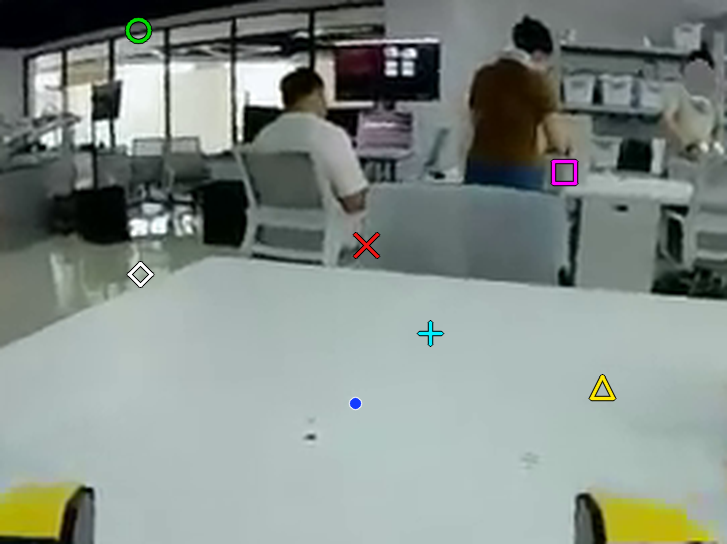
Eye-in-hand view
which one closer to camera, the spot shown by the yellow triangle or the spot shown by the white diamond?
spot shown by the yellow triangle
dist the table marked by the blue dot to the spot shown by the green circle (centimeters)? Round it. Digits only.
631
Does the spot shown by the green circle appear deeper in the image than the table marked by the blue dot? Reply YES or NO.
YES
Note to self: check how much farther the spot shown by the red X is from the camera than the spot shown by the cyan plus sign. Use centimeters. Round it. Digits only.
48
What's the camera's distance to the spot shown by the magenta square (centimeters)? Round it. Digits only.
269
